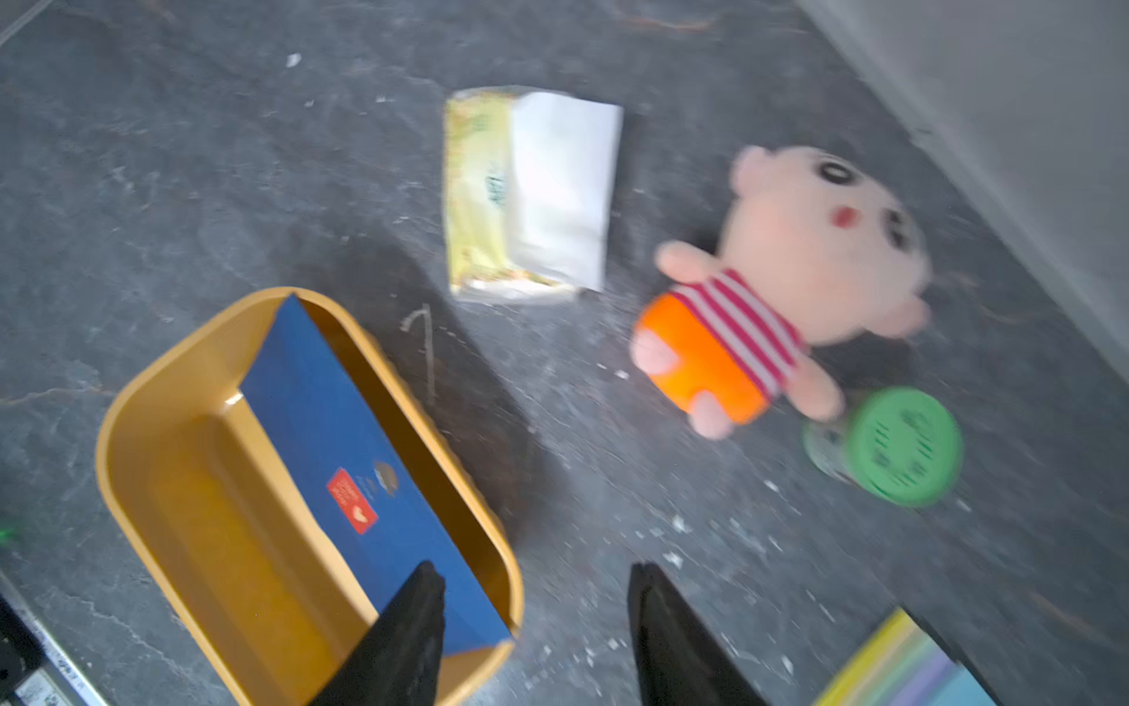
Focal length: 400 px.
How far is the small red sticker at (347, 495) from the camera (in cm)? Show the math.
True span ≈ 3.8 cm
Endpoints: (334, 476), (369, 527)
Span in the image = √((369 - 334)² + (527 - 476)²) = 62 px
Depth = focal length × true span / span in the image = 400 × 3.8 / 62 = 24.5 cm
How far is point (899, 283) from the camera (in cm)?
22.8
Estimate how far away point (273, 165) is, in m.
0.297
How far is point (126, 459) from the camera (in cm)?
23.6
